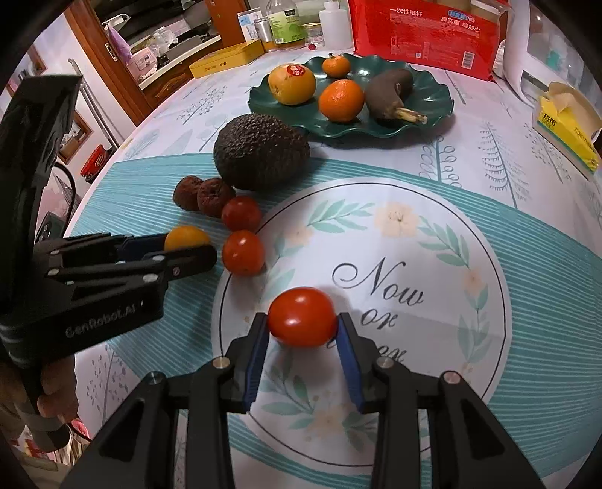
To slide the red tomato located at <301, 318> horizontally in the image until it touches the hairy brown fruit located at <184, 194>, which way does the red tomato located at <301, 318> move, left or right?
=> left
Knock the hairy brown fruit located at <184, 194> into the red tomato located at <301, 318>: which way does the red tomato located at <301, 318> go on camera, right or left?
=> right
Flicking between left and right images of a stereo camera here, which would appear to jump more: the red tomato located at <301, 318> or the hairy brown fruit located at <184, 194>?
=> the red tomato
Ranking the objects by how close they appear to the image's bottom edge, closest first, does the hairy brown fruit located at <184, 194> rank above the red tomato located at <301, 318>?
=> no
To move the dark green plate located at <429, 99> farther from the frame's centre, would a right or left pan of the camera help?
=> left
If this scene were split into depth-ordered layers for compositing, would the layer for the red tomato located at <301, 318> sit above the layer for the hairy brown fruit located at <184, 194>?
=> yes
